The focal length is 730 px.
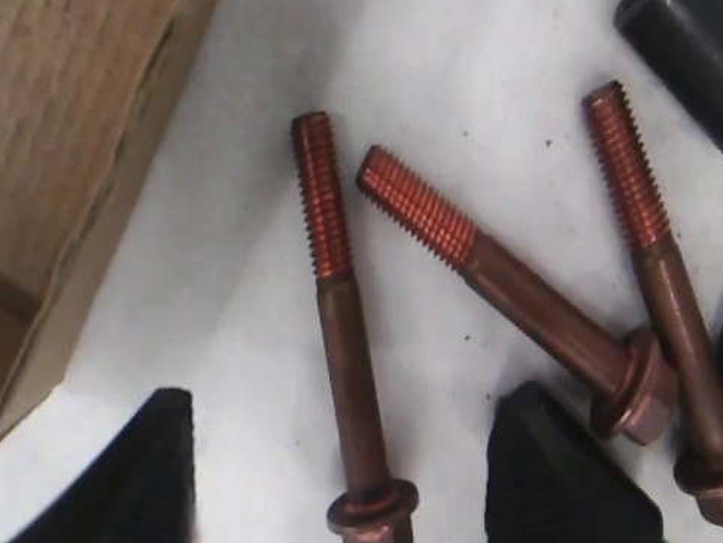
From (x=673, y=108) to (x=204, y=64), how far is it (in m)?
0.095

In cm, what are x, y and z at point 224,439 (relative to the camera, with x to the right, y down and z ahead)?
(-3.0, 3.6, 16.1)

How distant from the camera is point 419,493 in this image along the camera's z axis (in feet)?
0.544

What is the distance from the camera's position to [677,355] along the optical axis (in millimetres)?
151

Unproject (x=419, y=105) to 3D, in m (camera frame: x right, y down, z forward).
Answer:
(0.012, -0.034, 0.148)

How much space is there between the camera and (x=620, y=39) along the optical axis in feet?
0.484

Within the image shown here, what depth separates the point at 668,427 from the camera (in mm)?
165

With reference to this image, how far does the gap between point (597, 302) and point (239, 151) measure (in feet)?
0.266

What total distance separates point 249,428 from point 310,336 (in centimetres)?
2.4

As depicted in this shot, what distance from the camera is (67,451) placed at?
0.526ft

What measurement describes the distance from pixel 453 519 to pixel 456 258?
0.061m

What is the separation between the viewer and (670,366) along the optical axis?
151 mm

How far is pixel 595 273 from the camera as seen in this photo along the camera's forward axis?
15.7cm

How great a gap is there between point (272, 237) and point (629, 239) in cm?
7.2

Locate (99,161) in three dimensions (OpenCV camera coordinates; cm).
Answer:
(-5.3, -2.2, 14.6)

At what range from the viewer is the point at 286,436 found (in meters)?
0.162

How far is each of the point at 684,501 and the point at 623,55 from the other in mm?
98

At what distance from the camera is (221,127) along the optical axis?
147 mm
